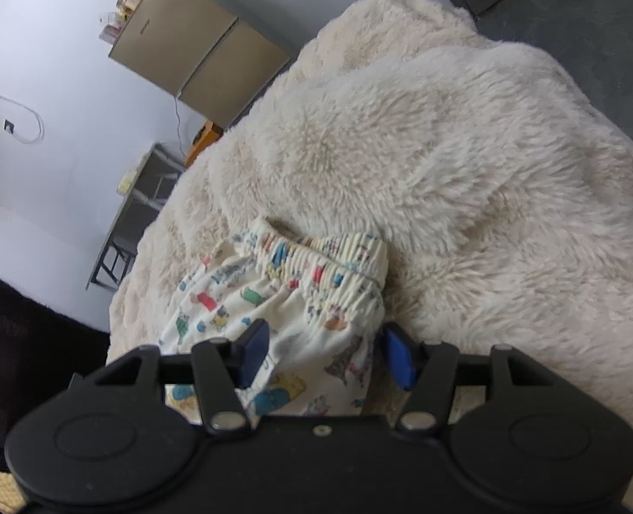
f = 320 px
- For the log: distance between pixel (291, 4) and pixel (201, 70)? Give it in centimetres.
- 55.7 cm
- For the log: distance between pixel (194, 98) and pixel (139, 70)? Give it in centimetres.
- 25.3 cm
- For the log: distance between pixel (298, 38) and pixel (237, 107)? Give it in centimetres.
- 50.3 cm
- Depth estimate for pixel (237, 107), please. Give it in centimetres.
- 109.8 cm
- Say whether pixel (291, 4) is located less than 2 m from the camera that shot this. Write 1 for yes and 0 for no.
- 1
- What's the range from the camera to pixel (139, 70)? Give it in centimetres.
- 91.8 cm
